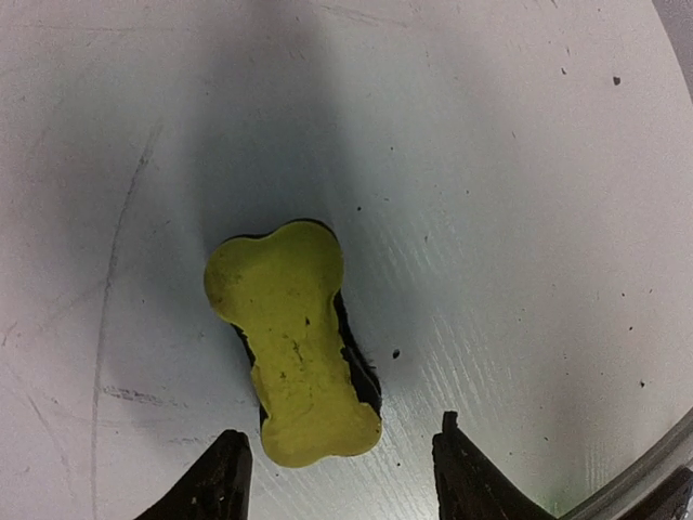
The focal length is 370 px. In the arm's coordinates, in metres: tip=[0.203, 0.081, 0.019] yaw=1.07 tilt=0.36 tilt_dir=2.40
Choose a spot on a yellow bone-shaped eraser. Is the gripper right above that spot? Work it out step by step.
Yellow bone-shaped eraser: pixel (289, 346)
Spot straight below the gripper: (343, 429)
Error right in the image ~ -0.015 m
Error up in the image ~ 0.027 m
Image right, in the arm's axes = (cos(yaw), sin(yaw)) = (cos(1.07), sin(1.07)) = (0.480, 0.877)
Image up, in the arm's axes = (-sin(yaw), cos(yaw)) = (-0.877, 0.480)
Move = error right * image right + error up * image up = -0.015 * (0.480, 0.877) + 0.027 * (-0.877, 0.480) = (-0.031, 0.000) m
Target = tip + move = (0.203, 0.081) + (-0.031, 0.000) = (0.172, 0.081) m
Distance to move = sqrt((-0.031)**2 + 0.000**2) = 0.031 m
Lined up (within 0.02 m)? 0.031 >= 0.02, so no
